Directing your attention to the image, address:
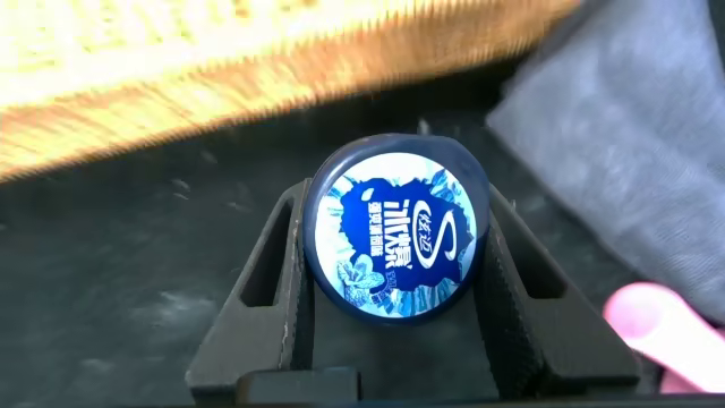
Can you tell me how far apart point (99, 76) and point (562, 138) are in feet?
0.53

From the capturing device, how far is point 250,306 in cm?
8.2

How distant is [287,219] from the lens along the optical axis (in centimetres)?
10.4

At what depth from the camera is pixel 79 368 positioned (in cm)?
16.2

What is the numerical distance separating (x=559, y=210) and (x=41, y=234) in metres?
0.24

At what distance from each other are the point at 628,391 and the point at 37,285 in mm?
215

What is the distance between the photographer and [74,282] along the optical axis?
16.3cm

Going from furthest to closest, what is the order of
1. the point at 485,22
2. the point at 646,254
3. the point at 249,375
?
1. the point at 646,254
2. the point at 485,22
3. the point at 249,375

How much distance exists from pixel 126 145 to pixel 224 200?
0.05 metres

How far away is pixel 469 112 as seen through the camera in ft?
0.56

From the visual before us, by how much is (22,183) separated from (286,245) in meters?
0.15

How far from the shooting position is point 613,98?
0.479 feet

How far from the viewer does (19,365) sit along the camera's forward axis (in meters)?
0.16

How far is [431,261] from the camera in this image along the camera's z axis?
9.0cm

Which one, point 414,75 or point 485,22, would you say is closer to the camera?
point 485,22

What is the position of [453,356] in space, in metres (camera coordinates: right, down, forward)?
(0.046, 0.071, 0.169)

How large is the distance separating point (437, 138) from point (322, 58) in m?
0.06

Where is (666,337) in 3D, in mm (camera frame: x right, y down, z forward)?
(93, 40, 109)

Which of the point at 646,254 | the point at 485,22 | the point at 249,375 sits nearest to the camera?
the point at 249,375

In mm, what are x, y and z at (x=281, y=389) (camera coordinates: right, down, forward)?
(-12, 31, 60)

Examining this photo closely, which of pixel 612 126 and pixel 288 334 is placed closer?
pixel 288 334

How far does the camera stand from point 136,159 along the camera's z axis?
0.17 metres

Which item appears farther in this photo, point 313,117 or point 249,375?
point 313,117
